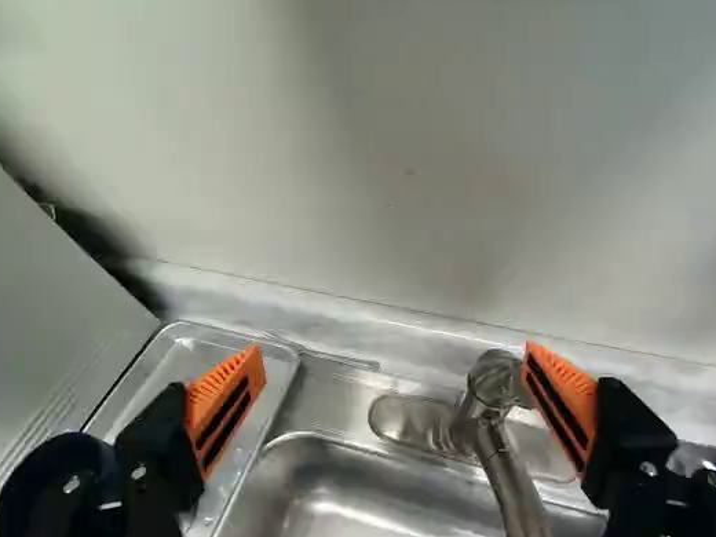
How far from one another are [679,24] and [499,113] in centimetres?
9.9

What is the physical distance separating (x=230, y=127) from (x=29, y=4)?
0.171 meters

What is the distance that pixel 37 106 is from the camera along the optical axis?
1.167ft

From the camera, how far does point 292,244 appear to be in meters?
0.398

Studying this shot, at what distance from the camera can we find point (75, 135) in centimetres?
37.1

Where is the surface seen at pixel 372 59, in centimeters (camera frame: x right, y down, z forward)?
(1.0, -13.8, 22.0)

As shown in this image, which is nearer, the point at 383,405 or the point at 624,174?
the point at 624,174

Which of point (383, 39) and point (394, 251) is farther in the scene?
point (394, 251)

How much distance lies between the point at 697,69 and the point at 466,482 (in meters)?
0.429

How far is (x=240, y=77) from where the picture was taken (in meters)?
0.261

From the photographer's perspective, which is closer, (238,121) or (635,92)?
(635,92)

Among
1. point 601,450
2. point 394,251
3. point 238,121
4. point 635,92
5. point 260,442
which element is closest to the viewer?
point 601,450

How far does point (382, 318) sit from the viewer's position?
428 millimetres

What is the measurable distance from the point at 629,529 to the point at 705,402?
420 millimetres

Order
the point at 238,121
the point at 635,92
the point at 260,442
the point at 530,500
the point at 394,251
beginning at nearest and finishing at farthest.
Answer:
the point at 635,92
the point at 530,500
the point at 238,121
the point at 394,251
the point at 260,442

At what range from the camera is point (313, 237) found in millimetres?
376

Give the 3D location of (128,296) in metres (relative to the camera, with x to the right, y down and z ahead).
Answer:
(-0.312, 0.039, 0.481)

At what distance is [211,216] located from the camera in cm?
40.5

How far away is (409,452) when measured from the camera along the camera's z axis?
400mm

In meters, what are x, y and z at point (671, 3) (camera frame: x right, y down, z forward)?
(0.158, -0.135, 0.149)

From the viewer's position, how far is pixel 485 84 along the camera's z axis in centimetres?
20.7

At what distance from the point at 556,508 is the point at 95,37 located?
2.059 ft

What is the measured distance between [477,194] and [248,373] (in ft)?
0.706
